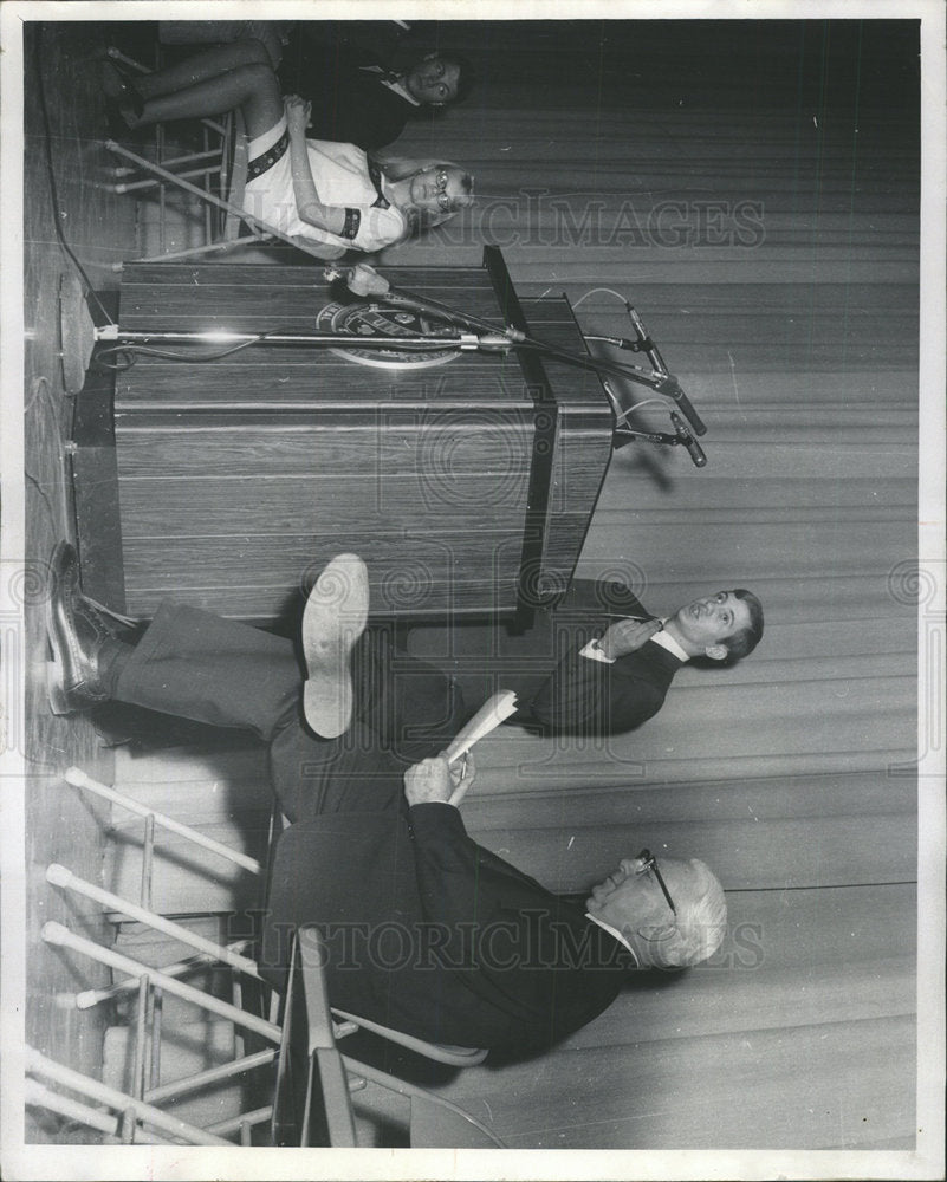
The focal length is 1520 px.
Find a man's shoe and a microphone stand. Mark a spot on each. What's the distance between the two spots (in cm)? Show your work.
Man's shoe: pixel (333, 642), depth ≈ 269.3 cm
Microphone stand: pixel (582, 361), depth ≈ 292.5 cm
Difference across the image ≈ 70.1 cm
Depth difference = 292.5 - 269.3 = 23.2 cm
Total distance = sqrt(difference across the image^2 + depth difference^2) = sqrt(70.1^2 + 23.2^2) = 73.8 cm
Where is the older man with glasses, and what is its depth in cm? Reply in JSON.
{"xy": [388, 824], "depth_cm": 278.3}
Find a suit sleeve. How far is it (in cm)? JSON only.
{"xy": [475, 895], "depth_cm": 273.4}
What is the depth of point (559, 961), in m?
2.753
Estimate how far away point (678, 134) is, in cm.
368.2
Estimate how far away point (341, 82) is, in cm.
324.0
